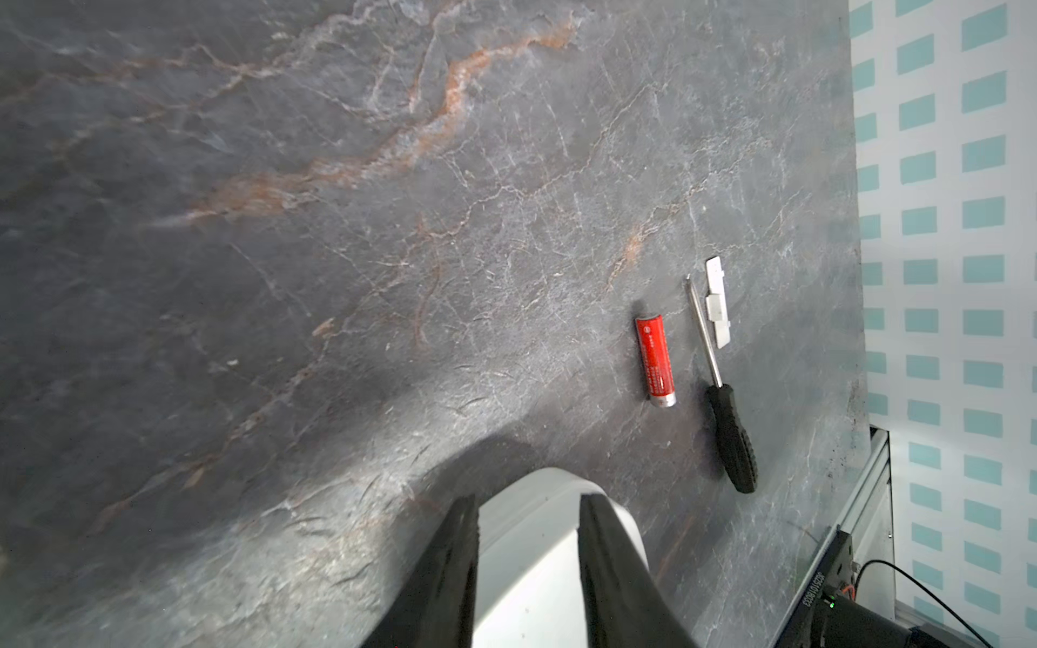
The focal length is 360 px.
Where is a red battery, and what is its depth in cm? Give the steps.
Pixel: (650, 325)
Opposite edges: (648, 317), (664, 407)
Span in pixels = sqrt((664 - 648)^2 + (407 - 317)^2) = 91 px
Real span: about 4.8 cm
Depth = focal length * real span / span in pixels = 360 * 4.8 / 91 = 19.0 cm
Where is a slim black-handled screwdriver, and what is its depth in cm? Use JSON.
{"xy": [732, 437], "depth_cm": 23.9}
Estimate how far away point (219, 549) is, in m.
0.099
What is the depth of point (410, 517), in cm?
12.9
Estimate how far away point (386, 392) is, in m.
0.124
